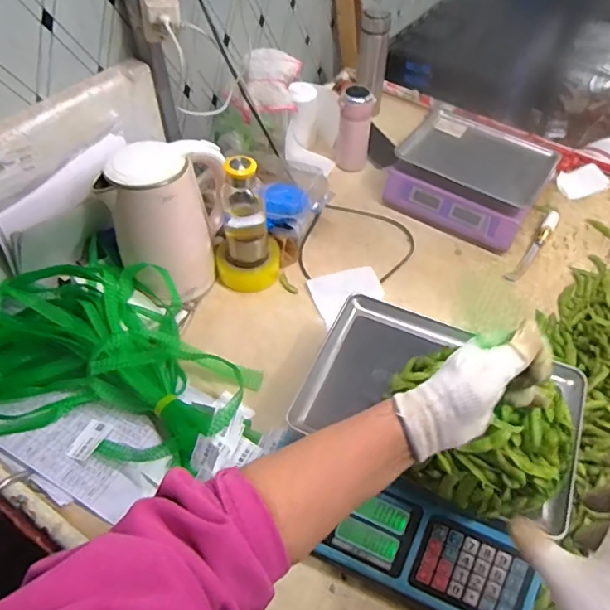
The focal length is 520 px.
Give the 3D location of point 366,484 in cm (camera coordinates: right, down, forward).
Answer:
(4.8, 14.0, 40.4)

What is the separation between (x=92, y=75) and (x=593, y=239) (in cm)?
96.3

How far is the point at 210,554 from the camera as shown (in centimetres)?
34.4

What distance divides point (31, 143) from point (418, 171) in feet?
2.214

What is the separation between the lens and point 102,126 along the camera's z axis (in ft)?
2.782

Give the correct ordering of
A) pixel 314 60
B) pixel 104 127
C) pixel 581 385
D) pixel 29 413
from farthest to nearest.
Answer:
pixel 314 60
pixel 104 127
pixel 29 413
pixel 581 385

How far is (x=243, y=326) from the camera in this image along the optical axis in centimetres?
87.9

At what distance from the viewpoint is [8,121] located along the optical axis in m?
0.752

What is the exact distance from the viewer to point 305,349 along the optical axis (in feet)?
2.809

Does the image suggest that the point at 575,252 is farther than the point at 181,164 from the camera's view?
Yes

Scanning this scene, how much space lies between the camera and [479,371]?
0.399 meters

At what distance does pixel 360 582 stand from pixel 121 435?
0.377 m

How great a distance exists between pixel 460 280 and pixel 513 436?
467mm

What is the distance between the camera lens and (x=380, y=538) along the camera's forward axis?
607mm

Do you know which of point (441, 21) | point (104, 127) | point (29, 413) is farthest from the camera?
point (441, 21)

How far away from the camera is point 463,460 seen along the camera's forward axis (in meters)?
0.527

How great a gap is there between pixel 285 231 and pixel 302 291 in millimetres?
115

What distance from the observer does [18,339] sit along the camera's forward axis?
784 mm

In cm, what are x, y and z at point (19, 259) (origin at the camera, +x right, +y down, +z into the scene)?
(-41.9, -6.7, 78.2)

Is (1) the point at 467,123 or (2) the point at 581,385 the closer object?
(2) the point at 581,385

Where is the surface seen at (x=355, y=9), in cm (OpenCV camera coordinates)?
(12.7, -72.8, 128.8)

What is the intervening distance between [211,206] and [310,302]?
0.811ft

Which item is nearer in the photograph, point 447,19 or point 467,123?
point 467,123
